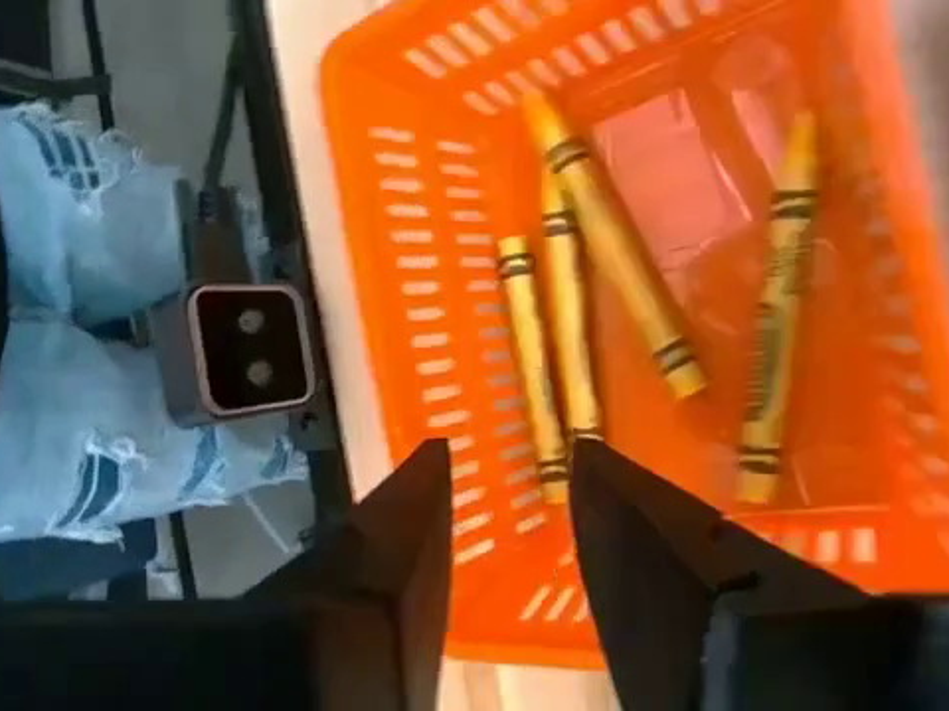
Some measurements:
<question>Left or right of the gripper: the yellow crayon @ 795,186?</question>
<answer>My answer: right.</answer>
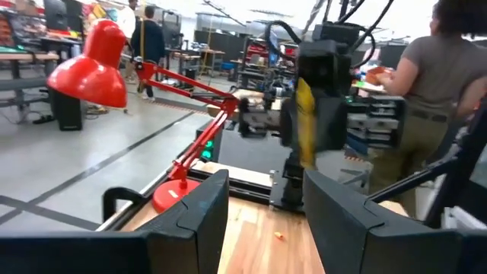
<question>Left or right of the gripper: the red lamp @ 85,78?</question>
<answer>My answer: left.</answer>
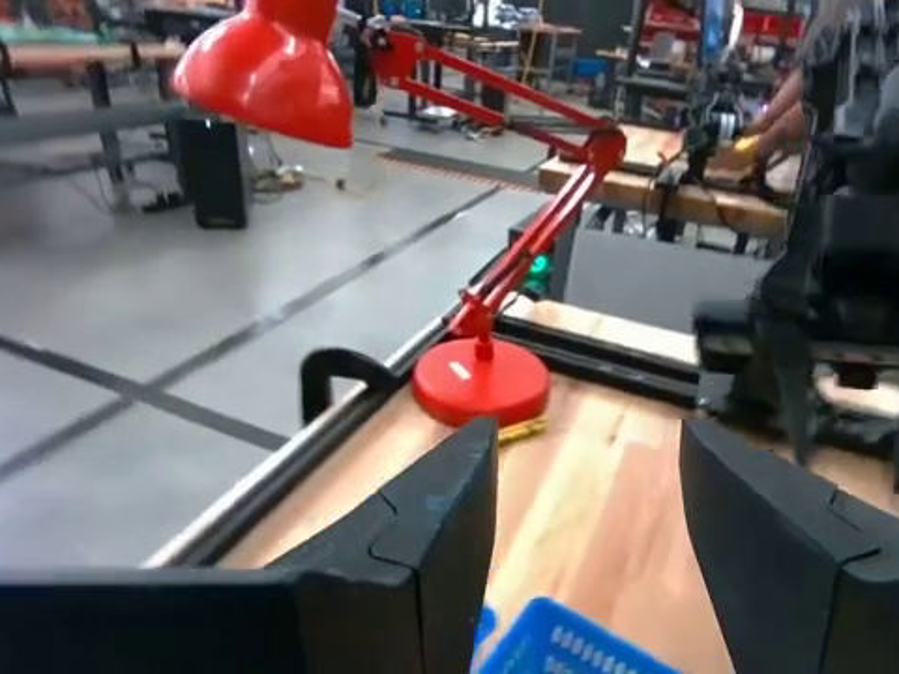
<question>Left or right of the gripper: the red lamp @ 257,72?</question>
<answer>My answer: left.</answer>
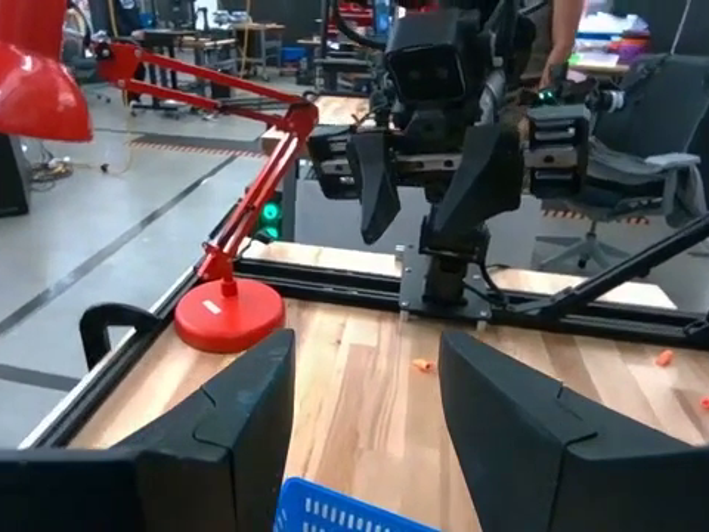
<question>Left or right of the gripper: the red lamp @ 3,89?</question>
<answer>My answer: left.</answer>
